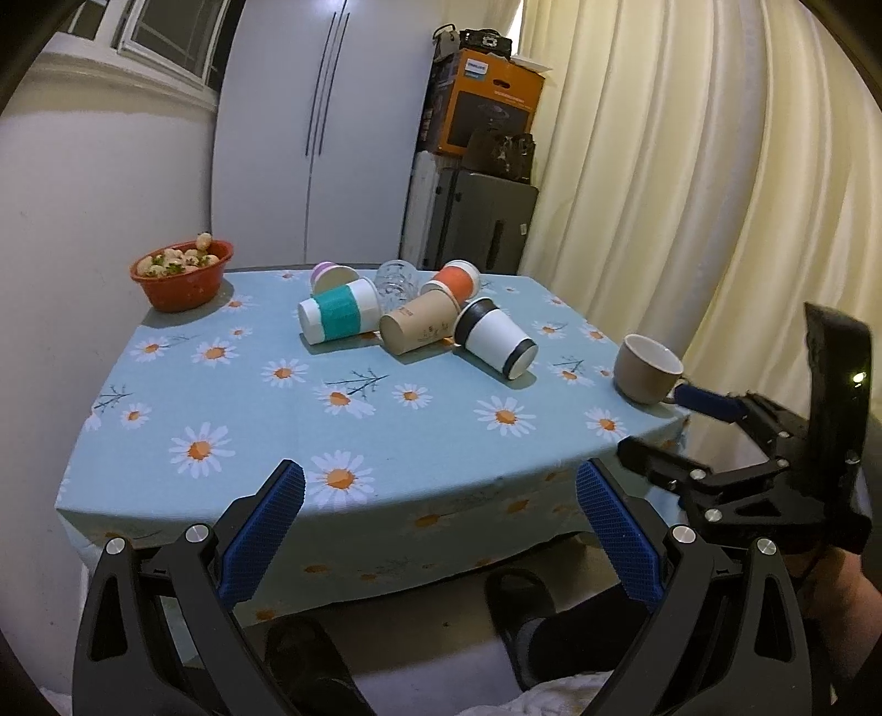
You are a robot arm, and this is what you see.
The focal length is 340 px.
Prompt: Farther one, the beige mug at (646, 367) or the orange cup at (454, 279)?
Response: The orange cup.

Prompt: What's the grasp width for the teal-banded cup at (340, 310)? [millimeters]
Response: Around 62 mm.

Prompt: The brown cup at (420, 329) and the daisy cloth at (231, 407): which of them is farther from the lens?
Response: The brown cup.

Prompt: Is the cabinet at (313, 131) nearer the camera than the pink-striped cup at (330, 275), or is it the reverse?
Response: The pink-striped cup.

